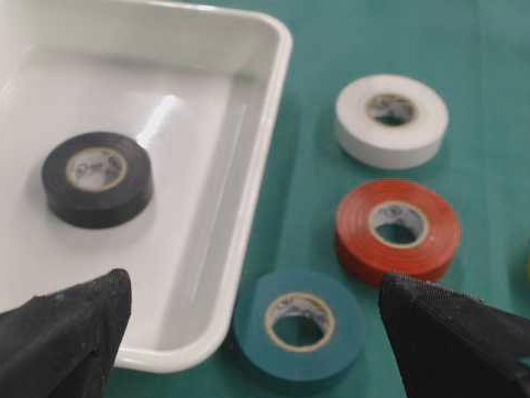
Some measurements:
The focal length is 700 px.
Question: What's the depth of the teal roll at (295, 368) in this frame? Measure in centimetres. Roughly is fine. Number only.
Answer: 35

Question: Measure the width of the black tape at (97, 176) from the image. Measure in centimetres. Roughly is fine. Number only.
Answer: 6

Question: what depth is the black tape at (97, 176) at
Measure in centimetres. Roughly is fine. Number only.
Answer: 45

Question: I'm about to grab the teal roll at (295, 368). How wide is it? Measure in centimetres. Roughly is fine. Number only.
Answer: 7

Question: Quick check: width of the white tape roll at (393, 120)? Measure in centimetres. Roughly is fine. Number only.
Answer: 7

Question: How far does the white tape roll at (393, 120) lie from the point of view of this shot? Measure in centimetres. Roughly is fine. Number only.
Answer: 49

